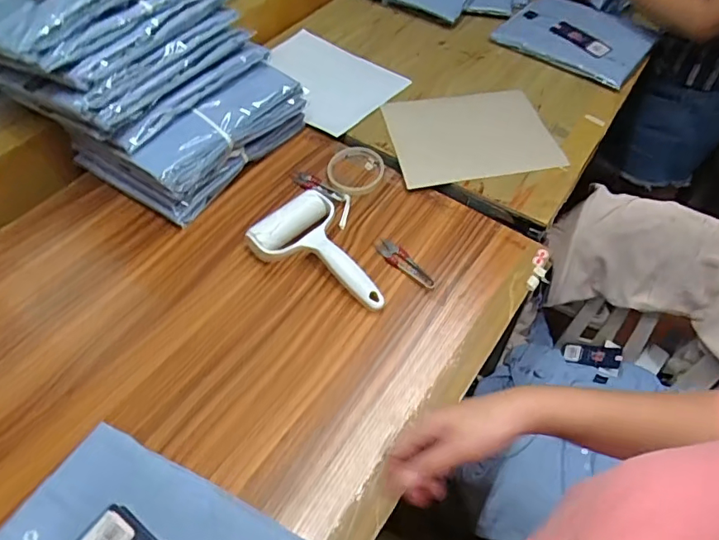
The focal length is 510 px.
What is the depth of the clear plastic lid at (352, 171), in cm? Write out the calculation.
Opposite edges: (326, 171), (385, 171)
Actual size ≈ 8.6 cm
Size in the image = 385 - 326 = 59 px
Depth = focal length * actual size / size in the image = 510 * 8.6 / 59 = 74.3 cm
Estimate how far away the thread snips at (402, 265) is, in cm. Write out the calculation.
Opposite edges: (376, 243), (434, 283)
Actual size ≈ 9.2 cm
Size in the image = sqrt((434 - 376)^2 + (283 - 243)^2) = 70 px
Depth = focal length * actual size / size in the image = 510 * 9.2 / 70 = 67.0 cm
